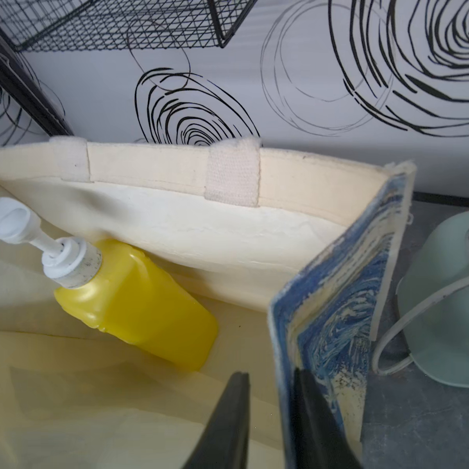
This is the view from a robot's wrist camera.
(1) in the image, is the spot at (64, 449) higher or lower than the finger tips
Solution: The spot at (64, 449) is lower in the image.
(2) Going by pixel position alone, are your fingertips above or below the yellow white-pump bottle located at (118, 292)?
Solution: In the image, the fingertips are below the yellow white-pump bottle located at (118, 292).
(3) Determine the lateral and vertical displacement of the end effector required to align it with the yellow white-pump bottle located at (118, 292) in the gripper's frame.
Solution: Go 0.125 meters left and 0.047 meters down.
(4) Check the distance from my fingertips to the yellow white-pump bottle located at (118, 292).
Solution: About 0.172 meters.
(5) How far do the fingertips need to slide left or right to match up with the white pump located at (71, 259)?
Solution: 0.149 meters left, approximately.
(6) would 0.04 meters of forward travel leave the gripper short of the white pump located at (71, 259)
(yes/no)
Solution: yes
